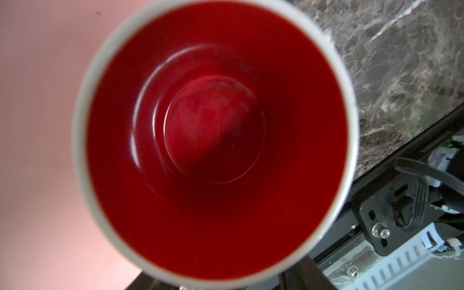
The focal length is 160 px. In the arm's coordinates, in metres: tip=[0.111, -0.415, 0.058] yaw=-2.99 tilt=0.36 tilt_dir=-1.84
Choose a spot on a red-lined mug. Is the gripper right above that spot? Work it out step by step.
Red-lined mug: at (215, 142)
Spot straight below the gripper: (220, 201)
Error right in the image: about -0.005 m
Error up in the image: about 0.049 m
Image right, in the arm's axes = (cos(yaw), sin(yaw)) = (cos(-2.99), sin(-2.99)) = (-0.989, -0.151)
Image up, in the arm's axes = (-sin(yaw), cos(yaw)) = (0.151, -0.989)
Move = error right * image right + error up * image up = -0.005 * (-0.989, -0.151) + 0.049 * (0.151, -0.989) = (0.012, -0.048) m
Goal = tip + move = (0.111, -0.415) + (0.012, -0.048) = (0.123, -0.463) m
Length of the move = sqrt(0.012^2 + (-0.048)^2) = 0.049 m
Lined up (within 0.02 m)? 0.049 >= 0.02, so no
